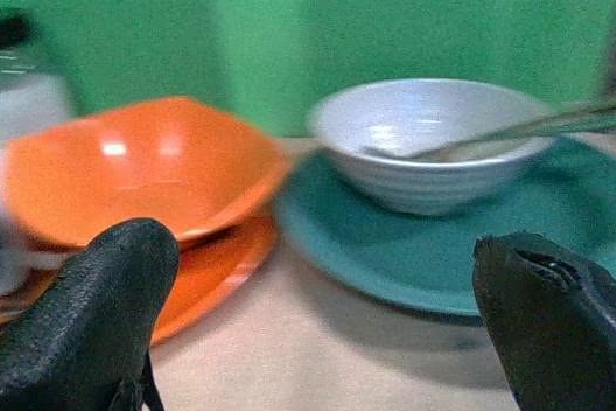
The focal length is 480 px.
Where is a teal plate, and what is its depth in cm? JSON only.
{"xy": [578, 199], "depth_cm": 30.0}
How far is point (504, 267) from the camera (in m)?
0.088
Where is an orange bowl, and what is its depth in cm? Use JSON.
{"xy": [173, 159], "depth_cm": 38.5}
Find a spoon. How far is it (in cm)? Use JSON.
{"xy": [603, 115], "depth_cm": 25.2}
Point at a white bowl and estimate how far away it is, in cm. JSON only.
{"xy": [425, 112], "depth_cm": 37.3}
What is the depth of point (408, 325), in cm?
25.0
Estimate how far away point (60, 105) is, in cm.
45.4
